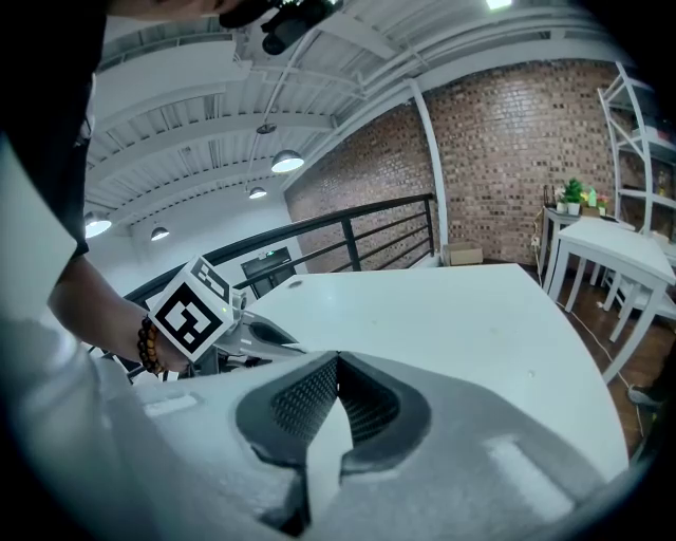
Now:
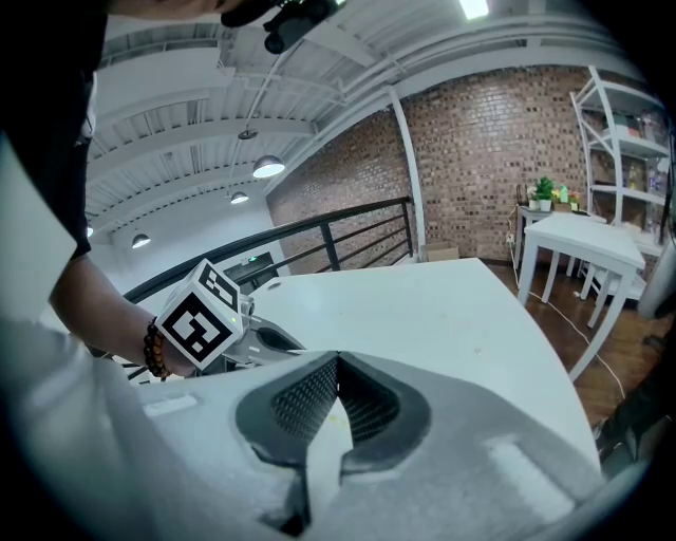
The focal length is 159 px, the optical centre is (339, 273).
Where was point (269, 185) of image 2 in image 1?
[288, 180]
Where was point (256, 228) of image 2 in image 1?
[274, 224]
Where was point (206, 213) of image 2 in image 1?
[225, 208]
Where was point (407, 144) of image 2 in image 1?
[430, 139]
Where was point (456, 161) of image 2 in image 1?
[482, 157]
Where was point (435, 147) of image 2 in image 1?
[460, 143]
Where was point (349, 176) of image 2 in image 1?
[369, 172]
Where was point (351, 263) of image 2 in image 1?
[369, 261]
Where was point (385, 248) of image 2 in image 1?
[405, 247]
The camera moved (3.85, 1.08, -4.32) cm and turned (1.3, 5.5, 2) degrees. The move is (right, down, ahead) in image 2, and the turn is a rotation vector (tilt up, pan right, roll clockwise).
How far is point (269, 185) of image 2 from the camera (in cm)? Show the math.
Same point in image 1: (288, 180)
Lens distortion: too large to triangulate
Depth by eye ~ 452.5 cm
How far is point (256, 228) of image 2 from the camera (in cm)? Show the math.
Same point in image 1: (274, 224)
Lens distortion: too large to triangulate
Depth by eye ~ 525.0 cm
